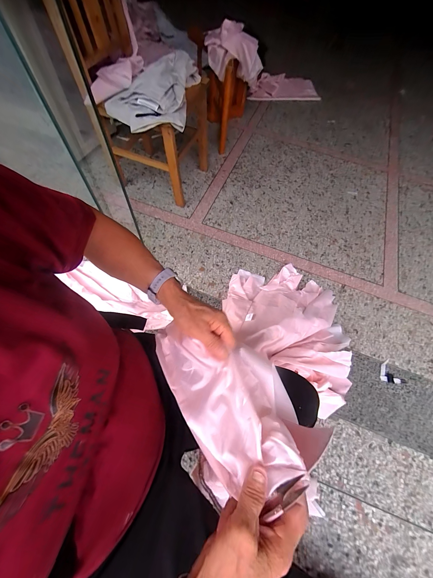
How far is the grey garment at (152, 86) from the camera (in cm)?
85.9
